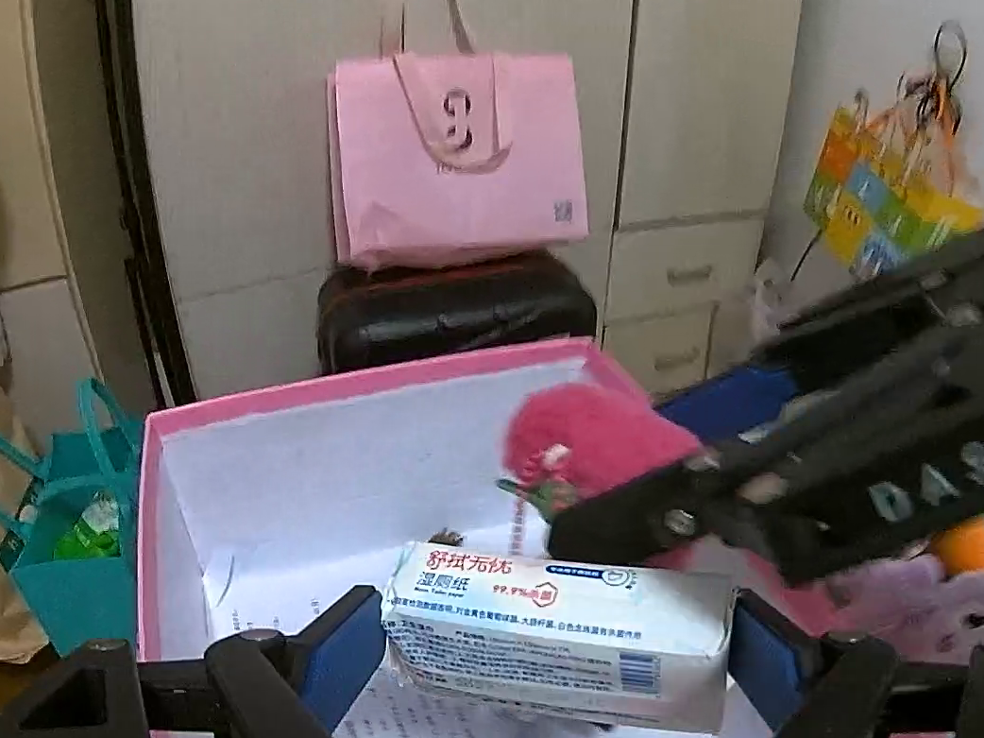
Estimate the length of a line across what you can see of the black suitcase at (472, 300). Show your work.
True span: about 34.9 cm
Edge pixels: (318, 323), (581, 285)
Apparent span = sqrt((581 - 318)^2 + (323 - 285)^2) = 266 px
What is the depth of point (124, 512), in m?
0.751
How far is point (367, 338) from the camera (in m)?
0.825
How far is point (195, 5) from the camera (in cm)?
66.5
